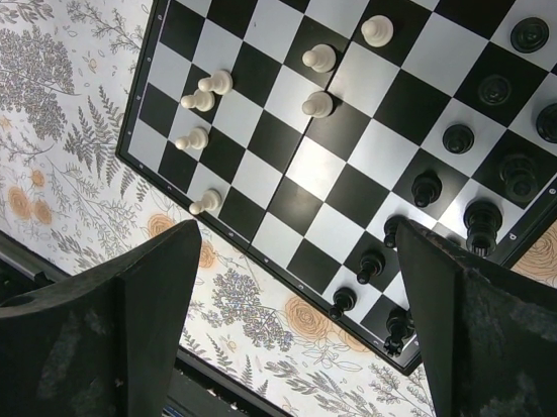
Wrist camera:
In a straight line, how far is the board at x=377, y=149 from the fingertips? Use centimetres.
10.2 centimeters in a straight line.

